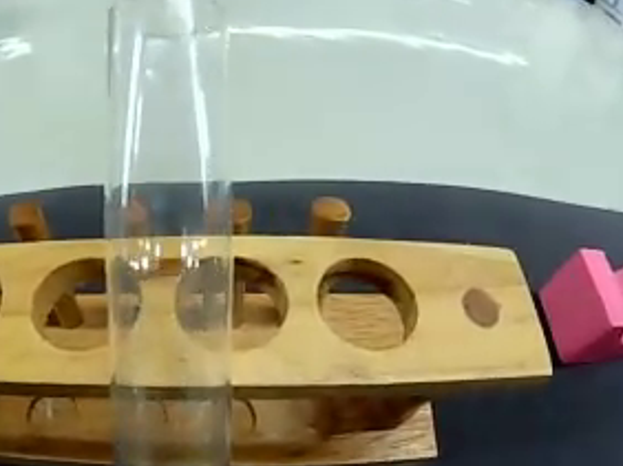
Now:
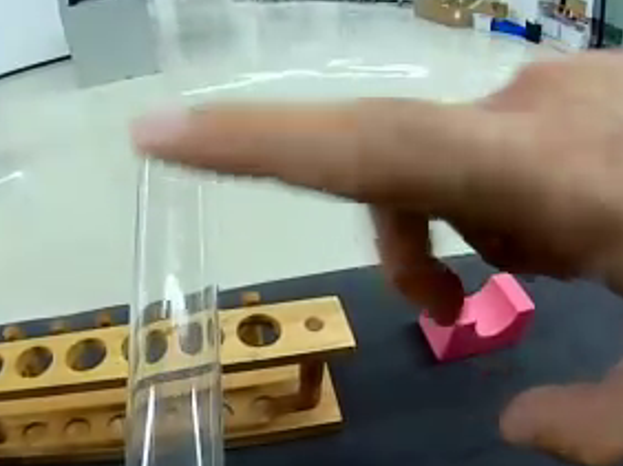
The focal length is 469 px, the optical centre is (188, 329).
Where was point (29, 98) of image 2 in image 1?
out of view
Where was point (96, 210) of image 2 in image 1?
[98, 79]
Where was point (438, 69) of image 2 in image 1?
[484, 1]
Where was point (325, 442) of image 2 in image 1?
out of view
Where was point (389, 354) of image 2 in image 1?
hidden
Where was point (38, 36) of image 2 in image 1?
out of view
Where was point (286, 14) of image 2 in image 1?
out of view
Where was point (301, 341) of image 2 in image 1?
[461, 348]
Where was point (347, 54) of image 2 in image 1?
out of view
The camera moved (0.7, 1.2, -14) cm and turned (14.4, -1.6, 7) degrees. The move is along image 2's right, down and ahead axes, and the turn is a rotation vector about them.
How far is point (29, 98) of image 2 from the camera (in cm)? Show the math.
In image 1: out of view, so can't triangulate
Estimated depth ~ 347.2 cm
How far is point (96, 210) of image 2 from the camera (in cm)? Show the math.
In image 1: (98, 79)
Lens distortion: too large to triangulate
Estimated depth ~ 200.6 cm
